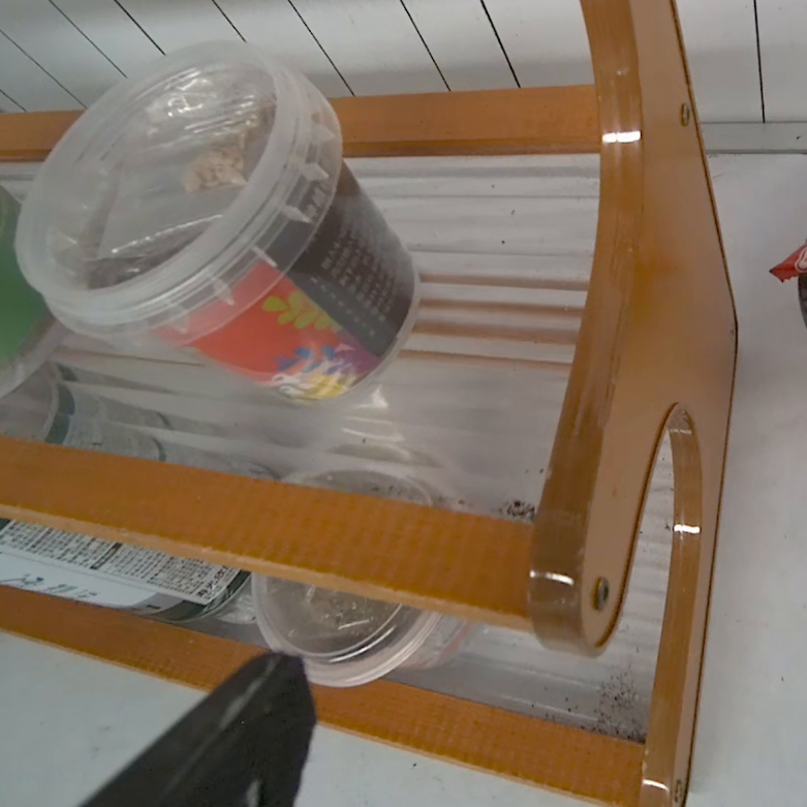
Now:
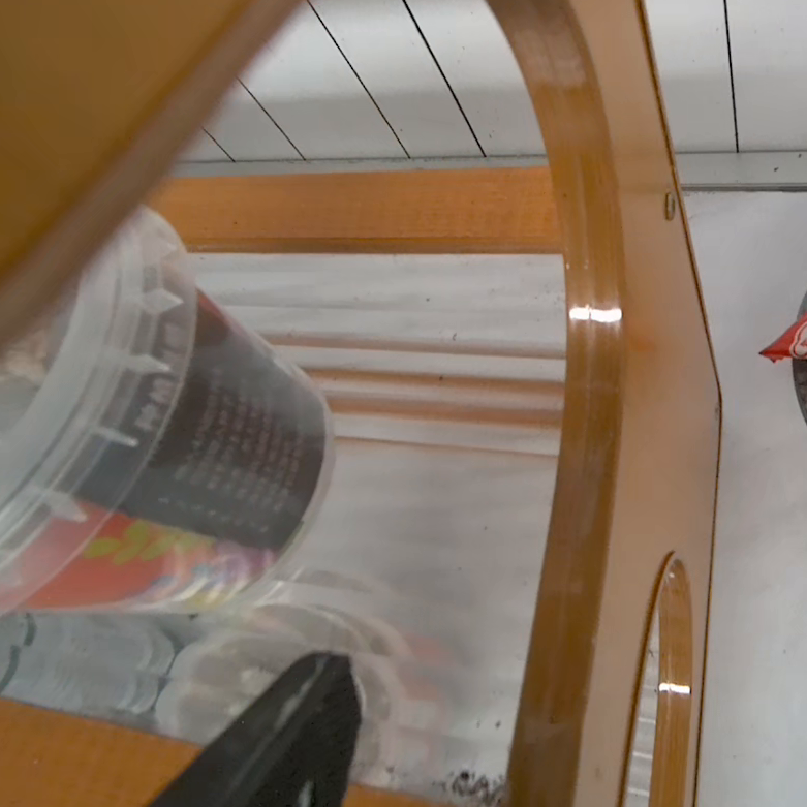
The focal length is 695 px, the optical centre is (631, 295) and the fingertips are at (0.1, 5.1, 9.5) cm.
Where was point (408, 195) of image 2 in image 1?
[477, 109]
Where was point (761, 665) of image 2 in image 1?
[764, 547]
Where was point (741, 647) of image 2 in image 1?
[748, 531]
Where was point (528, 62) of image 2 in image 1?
out of view
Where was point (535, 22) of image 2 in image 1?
out of view
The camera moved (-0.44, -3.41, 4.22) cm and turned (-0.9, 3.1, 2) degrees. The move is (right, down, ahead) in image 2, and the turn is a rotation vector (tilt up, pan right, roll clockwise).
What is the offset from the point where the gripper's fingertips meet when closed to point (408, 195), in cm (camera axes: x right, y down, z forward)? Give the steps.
Same point in image 1: (477, 109)
Lens distortion: small, but non-square pixels can throw off triangulation
Depth by eye ≈ 17.0 cm
Right of the camera ≈ -5.4 cm
Down from the camera ≈ -2.3 cm
Offset = (right, down, depth) - fingertips = (-5.4, -2.3, 17.0) - (0.1, 5.1, 9.5) = (-5.5, -7.4, 7.5) cm
Between the fingers? no
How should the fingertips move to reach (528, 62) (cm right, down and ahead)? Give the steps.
Same point in image 1: out of view, so can't triangulate
Depth by eye ≈ 9.4 cm
Right of the camera ≈ -1.4 cm
Down from the camera ≈ -2.9 cm
Offset = (right, down, depth) - fingertips = (-1.4, -2.9, 9.4) - (0.1, 5.1, 9.5) = (-1.5, -8.0, -0.1) cm
Between the fingers? no
